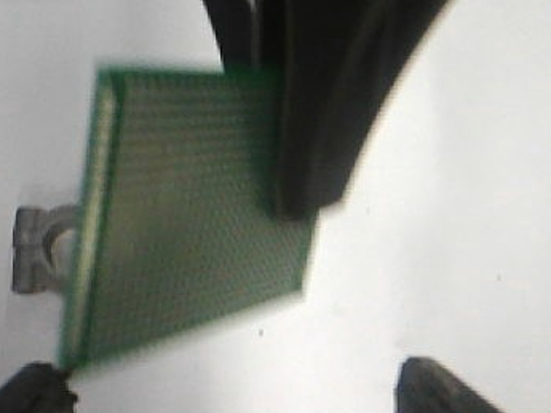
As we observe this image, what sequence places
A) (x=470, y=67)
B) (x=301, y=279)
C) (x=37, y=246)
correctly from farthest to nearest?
(x=470, y=67), (x=37, y=246), (x=301, y=279)

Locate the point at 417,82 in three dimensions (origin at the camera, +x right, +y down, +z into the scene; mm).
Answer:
(62, -55, 353)

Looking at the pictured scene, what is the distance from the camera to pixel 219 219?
6.30 inches

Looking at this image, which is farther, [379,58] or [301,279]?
[301,279]

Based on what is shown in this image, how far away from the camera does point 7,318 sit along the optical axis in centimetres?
32.3

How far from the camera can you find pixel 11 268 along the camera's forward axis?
0.33m

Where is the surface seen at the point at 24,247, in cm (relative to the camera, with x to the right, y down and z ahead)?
(-10.5, 1.7, 32.1)

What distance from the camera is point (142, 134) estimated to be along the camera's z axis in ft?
0.44

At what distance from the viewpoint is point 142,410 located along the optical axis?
30.8 cm

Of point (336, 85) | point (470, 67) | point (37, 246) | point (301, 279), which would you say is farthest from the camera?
point (470, 67)

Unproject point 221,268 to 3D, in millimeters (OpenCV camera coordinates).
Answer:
(-12, 13, 166)

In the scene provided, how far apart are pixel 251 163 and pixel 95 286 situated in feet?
0.15

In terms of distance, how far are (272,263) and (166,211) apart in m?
0.04

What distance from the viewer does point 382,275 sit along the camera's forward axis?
0.32m

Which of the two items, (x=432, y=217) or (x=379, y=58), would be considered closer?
(x=379, y=58)

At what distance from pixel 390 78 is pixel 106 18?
232 millimetres

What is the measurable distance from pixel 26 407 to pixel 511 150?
27.7cm

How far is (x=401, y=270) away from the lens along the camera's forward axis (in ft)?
1.06

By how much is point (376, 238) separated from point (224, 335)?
0.07 m

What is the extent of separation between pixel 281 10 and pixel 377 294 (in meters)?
0.18

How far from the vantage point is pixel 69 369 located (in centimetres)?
13.7

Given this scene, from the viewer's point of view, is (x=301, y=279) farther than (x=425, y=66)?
No

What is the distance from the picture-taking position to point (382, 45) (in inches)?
6.58
